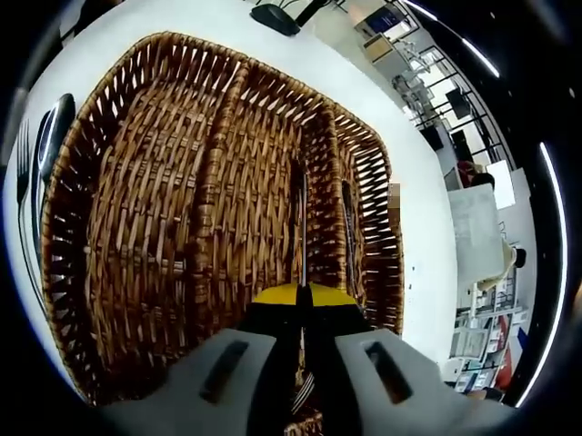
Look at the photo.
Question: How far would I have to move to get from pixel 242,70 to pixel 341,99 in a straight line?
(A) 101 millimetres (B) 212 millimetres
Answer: B

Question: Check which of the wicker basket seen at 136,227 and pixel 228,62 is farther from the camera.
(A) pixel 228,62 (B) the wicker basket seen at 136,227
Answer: A

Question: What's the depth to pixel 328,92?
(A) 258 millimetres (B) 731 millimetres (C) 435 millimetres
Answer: A

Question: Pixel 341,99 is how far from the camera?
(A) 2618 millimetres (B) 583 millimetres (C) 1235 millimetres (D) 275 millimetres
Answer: D

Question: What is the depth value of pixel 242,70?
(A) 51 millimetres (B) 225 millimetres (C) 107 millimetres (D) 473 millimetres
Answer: C

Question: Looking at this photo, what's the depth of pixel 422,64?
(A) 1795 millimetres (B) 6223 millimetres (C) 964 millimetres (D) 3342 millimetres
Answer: D

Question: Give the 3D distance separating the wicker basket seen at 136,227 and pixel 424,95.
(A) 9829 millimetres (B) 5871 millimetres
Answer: B

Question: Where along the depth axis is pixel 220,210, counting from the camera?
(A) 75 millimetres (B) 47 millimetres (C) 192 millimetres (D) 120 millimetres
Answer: D

